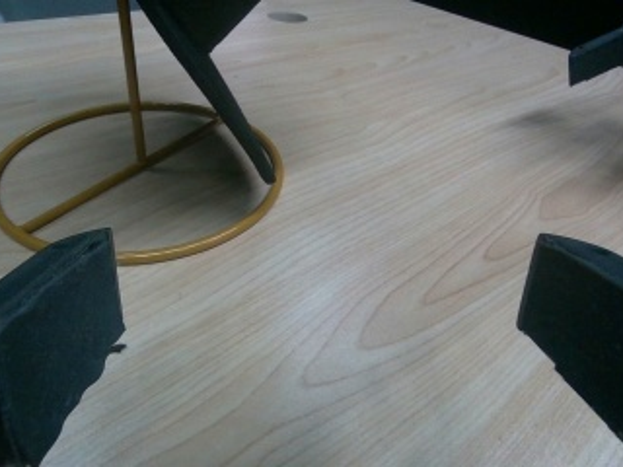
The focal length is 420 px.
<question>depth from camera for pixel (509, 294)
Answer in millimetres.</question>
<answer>Its depth is about 198 mm.</answer>
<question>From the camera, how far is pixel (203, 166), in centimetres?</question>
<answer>It's 24.8 cm away.</answer>
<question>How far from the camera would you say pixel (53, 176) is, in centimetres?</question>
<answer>Estimated at 22.3 cm.</answer>
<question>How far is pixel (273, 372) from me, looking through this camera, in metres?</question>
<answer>0.152 m or so.</answer>
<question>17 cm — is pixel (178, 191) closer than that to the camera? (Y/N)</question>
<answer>N</answer>
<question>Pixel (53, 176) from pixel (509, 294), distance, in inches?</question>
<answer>Close to 9.5 in.</answer>
